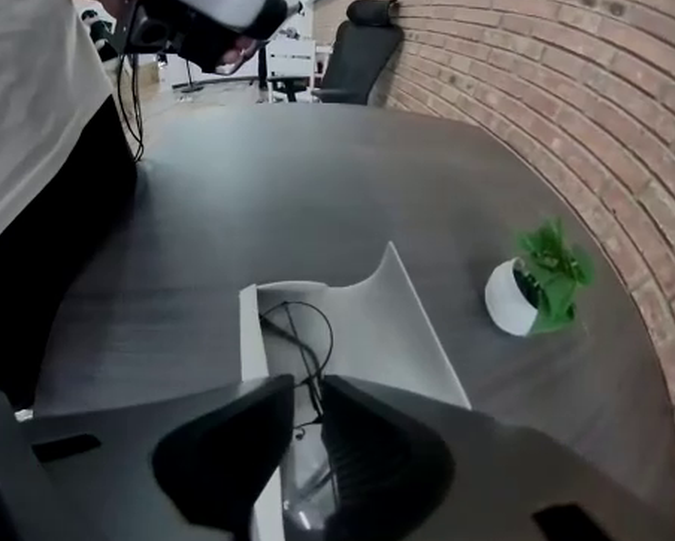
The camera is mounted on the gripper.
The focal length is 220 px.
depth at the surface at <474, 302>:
18.4 cm
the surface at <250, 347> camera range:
12.4 cm
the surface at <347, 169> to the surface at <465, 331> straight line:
22.2 cm
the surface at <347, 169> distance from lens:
27.2 cm
